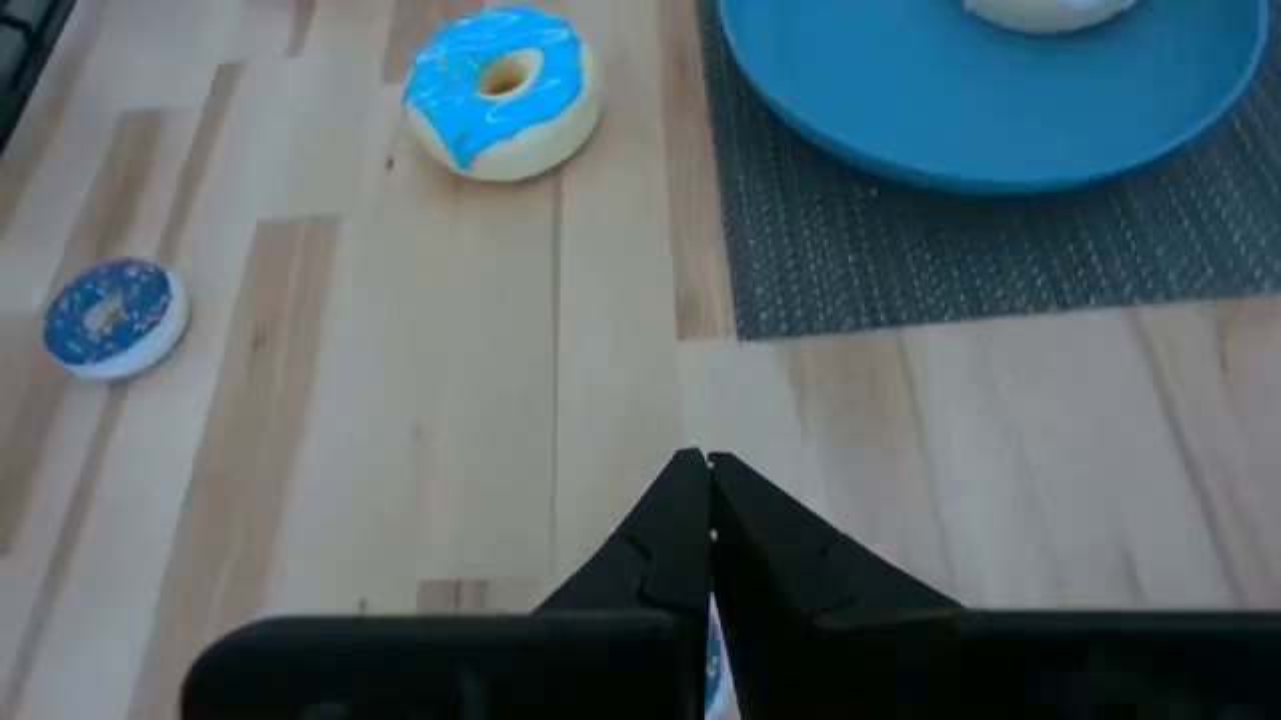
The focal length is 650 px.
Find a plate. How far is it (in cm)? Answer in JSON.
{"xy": [971, 109], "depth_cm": 25.9}
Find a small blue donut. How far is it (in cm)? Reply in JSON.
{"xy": [127, 279], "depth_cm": 25.2}
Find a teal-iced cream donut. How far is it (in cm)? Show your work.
Position in the image: (501, 99)
Opposite edges: (412, 125), (594, 64)
Apparent size = √((594 − 412)² + (125 − 64)²) = 192 px
Physical size ≈ 7.7 cm
Depth = focal length × physical size ÷ apparent size = 650 × 7.7 ÷ 192 = 26.1 cm
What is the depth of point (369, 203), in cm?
27.6
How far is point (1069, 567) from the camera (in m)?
0.19
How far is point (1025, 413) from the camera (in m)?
0.21
